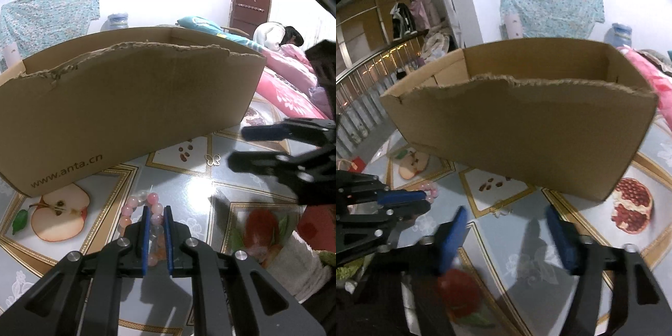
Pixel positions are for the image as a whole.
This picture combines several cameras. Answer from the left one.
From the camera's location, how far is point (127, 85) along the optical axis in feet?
0.306

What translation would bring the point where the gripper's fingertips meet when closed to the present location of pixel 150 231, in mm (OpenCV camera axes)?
(-2, 10, -11)

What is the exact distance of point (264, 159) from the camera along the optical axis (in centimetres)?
18.0

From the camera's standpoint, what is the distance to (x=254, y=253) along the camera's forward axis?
0.113 metres

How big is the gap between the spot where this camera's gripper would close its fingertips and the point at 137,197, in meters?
0.022

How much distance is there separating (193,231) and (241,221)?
48 millimetres

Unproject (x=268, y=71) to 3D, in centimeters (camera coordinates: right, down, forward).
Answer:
(37.7, -35.3, 41.6)

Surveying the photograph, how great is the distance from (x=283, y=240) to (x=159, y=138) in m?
0.171

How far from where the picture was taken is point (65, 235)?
10.6 cm

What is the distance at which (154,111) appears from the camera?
0.408 feet

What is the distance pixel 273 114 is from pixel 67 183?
1.091ft

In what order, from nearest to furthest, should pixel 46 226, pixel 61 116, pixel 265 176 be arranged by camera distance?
pixel 61 116, pixel 46 226, pixel 265 176

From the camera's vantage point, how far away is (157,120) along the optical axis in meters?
0.136

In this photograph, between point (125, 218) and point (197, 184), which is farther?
point (197, 184)

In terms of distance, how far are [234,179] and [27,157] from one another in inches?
7.52

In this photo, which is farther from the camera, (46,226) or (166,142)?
(166,142)

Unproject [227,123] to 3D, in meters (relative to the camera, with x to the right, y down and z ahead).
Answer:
(0.081, -0.060, 0.200)

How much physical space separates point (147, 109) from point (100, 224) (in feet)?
0.333

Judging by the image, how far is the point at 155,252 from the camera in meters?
0.109

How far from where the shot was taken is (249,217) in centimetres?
13.3

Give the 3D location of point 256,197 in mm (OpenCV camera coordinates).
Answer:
(94, 30, 147)

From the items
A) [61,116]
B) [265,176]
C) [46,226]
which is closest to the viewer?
[61,116]

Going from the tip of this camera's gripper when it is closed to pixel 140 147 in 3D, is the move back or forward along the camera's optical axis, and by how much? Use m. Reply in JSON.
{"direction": "forward", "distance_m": 0.023}

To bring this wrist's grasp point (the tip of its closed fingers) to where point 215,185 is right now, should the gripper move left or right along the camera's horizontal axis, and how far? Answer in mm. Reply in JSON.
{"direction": "right", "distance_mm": 58}

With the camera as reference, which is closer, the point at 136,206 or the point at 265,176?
the point at 136,206

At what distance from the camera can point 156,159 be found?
0.163 m
